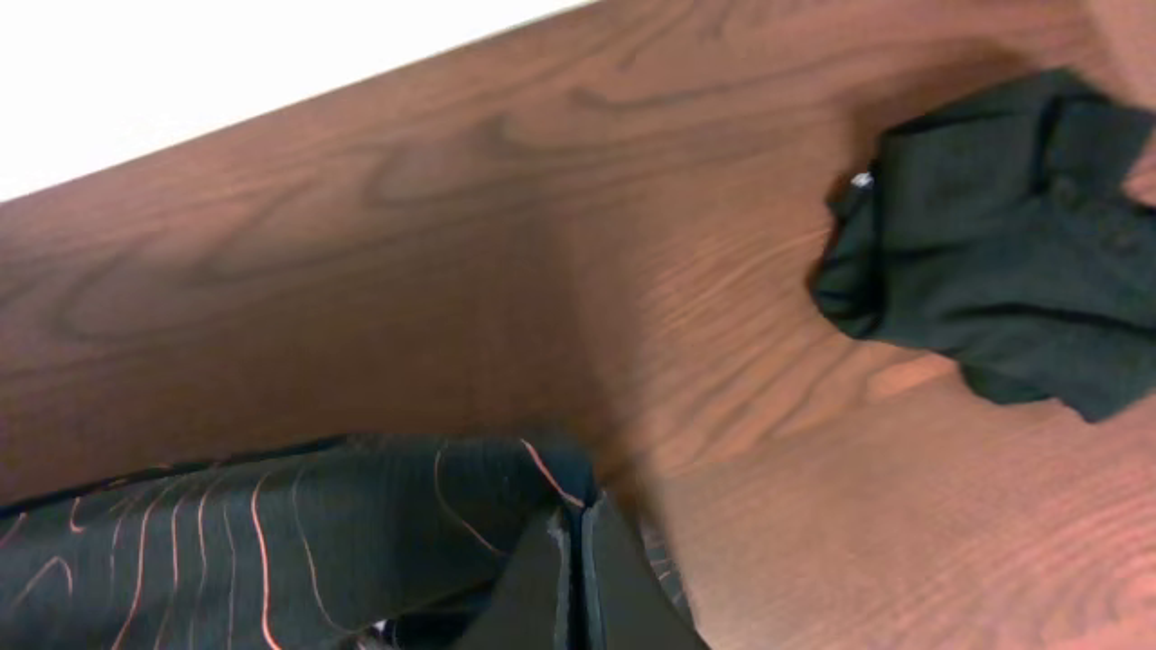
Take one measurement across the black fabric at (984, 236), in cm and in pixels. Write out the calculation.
True size ≈ 19.1 cm
Opposite edges: (984, 92), (984, 396)
Size in the image = 396 − 92 = 304 px
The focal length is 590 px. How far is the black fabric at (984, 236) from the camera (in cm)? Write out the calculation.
Distance from the camera = focal length × true size / size in the image = 590 × 19.1 / 304 = 37.1 cm
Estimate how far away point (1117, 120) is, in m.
0.348
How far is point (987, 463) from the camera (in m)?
0.387
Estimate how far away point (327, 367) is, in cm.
40.6
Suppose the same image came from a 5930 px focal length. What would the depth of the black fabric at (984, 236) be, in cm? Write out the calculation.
Distance from the camera = focal length × true size / size in the image = 5930 × 19.1 / 304 = 372.6 cm
